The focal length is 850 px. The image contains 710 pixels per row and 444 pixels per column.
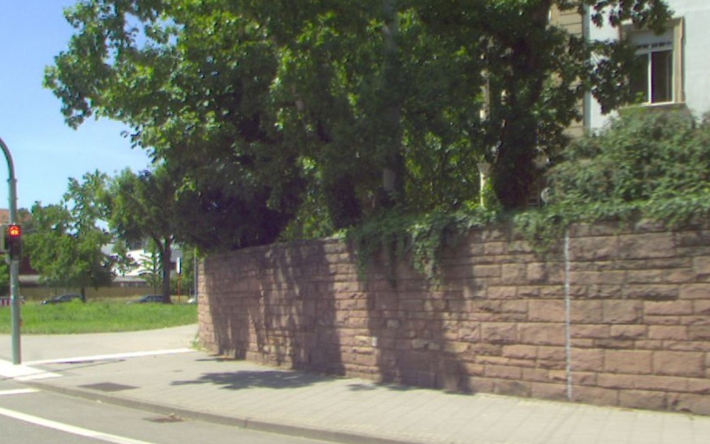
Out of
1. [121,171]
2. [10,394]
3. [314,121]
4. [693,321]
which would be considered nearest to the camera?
[693,321]

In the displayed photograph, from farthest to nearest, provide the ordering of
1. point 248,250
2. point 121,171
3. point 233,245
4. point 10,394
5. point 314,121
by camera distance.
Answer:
point 121,171 → point 233,245 → point 248,250 → point 314,121 → point 10,394

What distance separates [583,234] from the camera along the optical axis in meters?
11.2

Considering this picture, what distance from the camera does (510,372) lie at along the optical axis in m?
11.8

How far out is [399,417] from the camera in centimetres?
1044

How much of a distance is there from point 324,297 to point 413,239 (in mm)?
2673

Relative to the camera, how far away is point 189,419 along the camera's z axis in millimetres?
11290

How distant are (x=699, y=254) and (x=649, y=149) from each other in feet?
5.54

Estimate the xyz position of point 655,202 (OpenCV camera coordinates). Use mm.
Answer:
(3613, -209, 10655)

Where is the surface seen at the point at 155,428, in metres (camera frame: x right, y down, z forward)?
(-2.47, 2.46, 10.25)

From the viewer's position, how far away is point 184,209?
18839 millimetres

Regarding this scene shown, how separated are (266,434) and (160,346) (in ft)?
45.9

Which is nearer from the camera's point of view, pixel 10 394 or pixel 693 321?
pixel 693 321

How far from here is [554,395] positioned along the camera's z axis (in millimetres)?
11291

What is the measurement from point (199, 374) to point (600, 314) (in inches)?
305

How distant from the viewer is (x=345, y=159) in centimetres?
1435

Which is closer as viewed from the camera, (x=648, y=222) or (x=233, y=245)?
(x=648, y=222)

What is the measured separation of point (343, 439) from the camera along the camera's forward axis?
31.0 feet

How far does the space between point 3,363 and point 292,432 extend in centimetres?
1195

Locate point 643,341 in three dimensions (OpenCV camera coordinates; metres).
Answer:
(3.49, 1.41, 10.56)

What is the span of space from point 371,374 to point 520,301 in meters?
3.30

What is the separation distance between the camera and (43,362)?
1926 centimetres

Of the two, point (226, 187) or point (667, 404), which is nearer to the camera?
point (667, 404)
